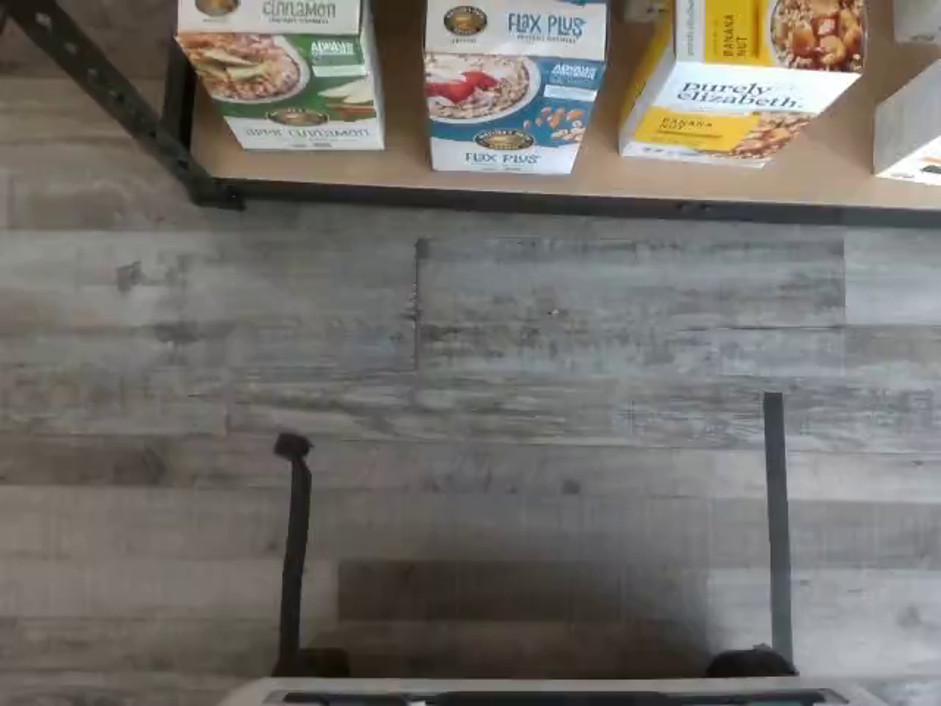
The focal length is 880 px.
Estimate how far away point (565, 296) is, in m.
0.869
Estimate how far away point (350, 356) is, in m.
0.862
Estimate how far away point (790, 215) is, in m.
0.848
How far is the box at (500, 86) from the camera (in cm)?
62.9
